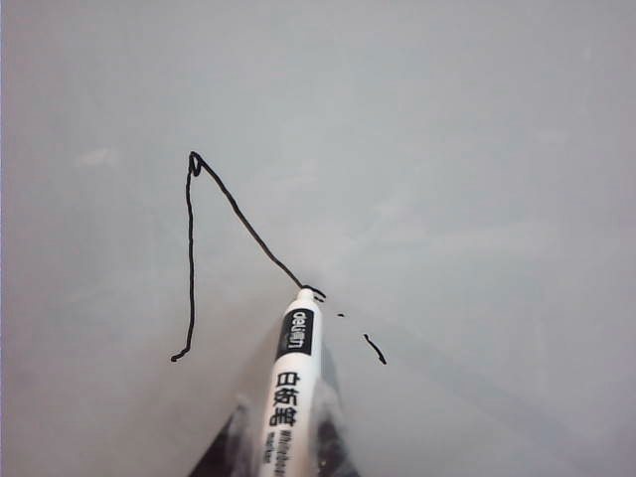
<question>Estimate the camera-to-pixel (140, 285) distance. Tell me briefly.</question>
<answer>I'd estimate 21.8 cm.</answer>
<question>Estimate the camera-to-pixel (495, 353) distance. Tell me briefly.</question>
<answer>I'd estimate 17.7 cm.</answer>
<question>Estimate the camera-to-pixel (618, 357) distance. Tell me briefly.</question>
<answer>I'd estimate 16.4 cm.</answer>
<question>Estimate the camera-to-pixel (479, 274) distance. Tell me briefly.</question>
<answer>I'd estimate 16.9 cm.</answer>
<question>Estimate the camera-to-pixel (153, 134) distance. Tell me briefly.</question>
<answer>I'd estimate 18.4 cm.</answer>
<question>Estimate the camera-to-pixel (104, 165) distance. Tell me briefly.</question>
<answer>I'd estimate 19.6 cm.</answer>
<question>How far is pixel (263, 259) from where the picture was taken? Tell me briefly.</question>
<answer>Its depth is about 19.3 cm.</answer>
